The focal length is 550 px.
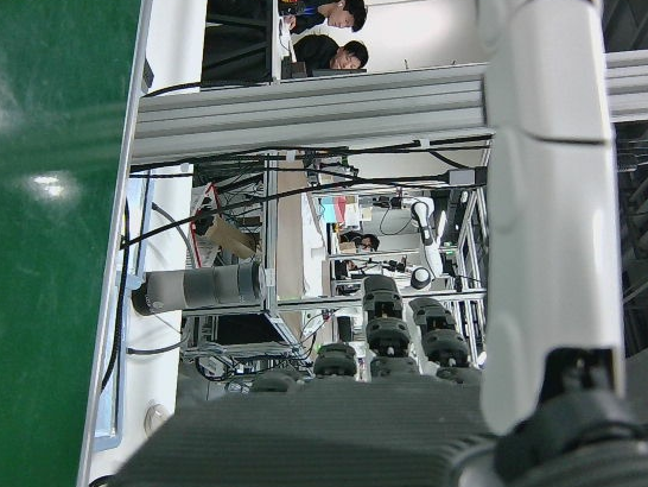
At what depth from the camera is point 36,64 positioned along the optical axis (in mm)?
260

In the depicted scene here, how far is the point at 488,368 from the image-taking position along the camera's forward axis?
0.07 meters

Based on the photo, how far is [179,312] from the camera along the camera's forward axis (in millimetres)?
1152

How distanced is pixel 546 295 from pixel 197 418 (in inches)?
2.07

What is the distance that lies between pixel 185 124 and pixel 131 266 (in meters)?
0.38

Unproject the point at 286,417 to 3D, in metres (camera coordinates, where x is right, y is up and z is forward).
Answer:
(-0.005, -0.025, 0.081)

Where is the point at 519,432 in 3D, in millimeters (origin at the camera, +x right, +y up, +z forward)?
(23, -22, 64)

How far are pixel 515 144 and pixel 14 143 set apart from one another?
0.782 feet

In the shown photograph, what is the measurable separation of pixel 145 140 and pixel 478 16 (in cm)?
49.5

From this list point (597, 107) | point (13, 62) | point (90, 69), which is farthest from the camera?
point (90, 69)

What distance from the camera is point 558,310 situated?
60 mm

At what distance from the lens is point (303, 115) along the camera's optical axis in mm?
513

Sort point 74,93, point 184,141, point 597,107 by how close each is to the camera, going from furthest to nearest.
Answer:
point 184,141
point 74,93
point 597,107

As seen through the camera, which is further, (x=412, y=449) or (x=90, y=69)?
(x=90, y=69)

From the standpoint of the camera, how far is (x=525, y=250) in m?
0.06

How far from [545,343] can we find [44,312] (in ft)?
0.82

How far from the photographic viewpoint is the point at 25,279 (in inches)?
9.63

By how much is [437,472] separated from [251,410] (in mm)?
30

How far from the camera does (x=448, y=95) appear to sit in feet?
1.66

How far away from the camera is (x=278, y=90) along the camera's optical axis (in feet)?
1.72

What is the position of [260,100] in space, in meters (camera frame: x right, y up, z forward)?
(-0.060, 0.136, 0.522)

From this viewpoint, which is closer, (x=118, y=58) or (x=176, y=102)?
(x=118, y=58)

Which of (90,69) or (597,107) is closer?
(597,107)
